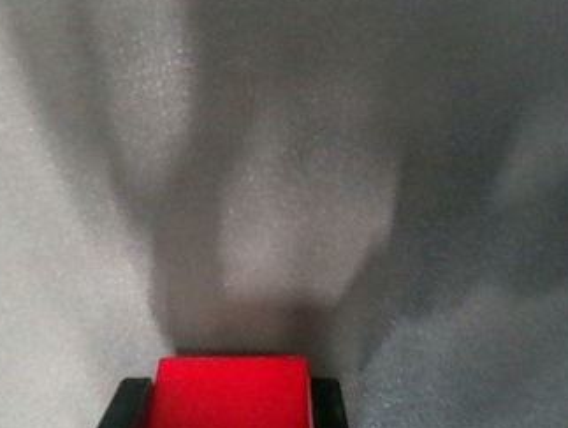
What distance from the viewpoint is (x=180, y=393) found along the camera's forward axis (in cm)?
14.5

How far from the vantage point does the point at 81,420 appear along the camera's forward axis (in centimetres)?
18.3

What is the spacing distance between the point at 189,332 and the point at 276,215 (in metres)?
0.04

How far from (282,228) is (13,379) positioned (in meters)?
0.09

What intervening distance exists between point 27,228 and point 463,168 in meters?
0.09

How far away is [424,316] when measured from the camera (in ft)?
0.48

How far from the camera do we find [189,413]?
141 millimetres

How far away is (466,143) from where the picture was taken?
0.12m

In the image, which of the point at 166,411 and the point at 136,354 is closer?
the point at 166,411

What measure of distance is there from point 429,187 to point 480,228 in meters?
0.01

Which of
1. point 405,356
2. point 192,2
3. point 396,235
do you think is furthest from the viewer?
point 405,356

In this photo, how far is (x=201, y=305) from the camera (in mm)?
150

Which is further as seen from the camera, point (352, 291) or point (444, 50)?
point (352, 291)

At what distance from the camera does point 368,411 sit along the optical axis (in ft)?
0.56

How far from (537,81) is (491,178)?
20mm

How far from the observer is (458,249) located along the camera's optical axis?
0.14m

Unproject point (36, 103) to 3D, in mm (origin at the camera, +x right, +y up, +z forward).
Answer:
(-44, 20, 119)

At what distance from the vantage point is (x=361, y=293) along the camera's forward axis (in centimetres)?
14.4

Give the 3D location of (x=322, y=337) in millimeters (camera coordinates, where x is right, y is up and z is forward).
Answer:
(9, -28, 155)

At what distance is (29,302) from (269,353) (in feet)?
0.18

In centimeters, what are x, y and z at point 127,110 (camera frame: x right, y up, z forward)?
(-2.8, 1.8, 11.9)

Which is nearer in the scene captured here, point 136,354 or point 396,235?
point 396,235

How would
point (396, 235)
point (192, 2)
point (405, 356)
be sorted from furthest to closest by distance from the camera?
1. point (405, 356)
2. point (396, 235)
3. point (192, 2)
